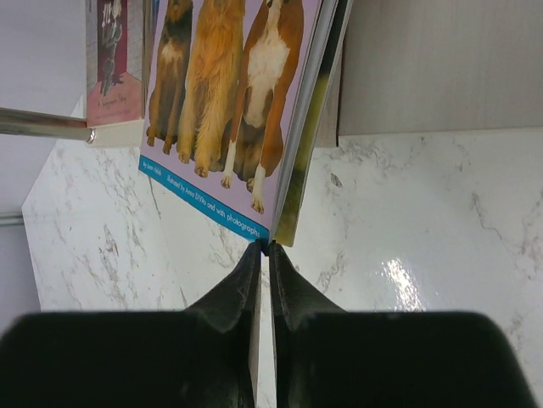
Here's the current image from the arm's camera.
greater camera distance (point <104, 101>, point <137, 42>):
Point <104, 101>.
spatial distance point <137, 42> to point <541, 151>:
292 millimetres.
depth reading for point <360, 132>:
166 millimetres.
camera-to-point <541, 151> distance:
170 millimetres.
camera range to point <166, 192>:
396 millimetres.
